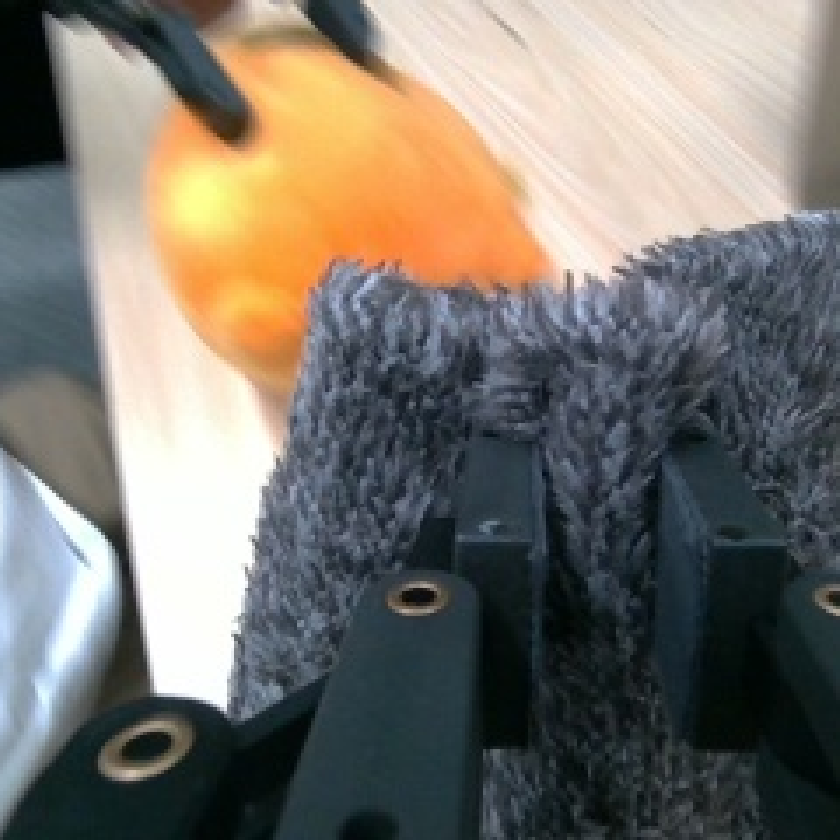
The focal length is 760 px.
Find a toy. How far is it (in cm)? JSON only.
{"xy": [330, 173], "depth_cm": 22.6}
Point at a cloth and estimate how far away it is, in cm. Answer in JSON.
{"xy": [799, 316], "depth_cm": 9.9}
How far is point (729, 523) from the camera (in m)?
0.07
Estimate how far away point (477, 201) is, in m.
0.25
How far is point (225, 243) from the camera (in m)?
0.23
